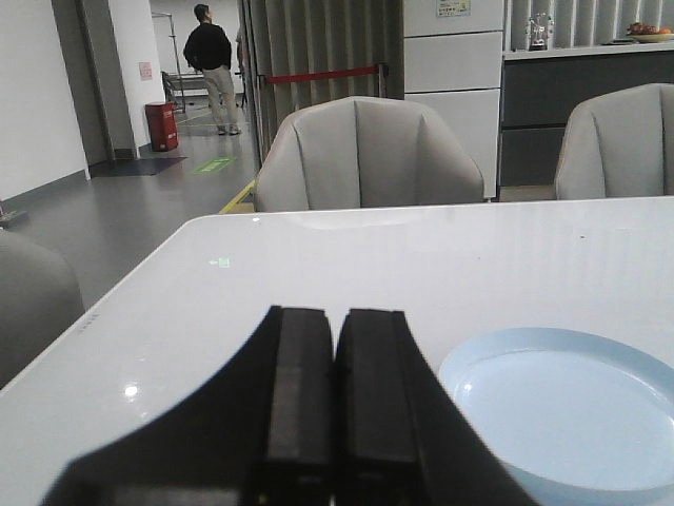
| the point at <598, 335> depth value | 0.451 m. |
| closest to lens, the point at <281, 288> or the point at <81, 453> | The point at <81, 453>. |
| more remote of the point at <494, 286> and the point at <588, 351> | The point at <494, 286>. |
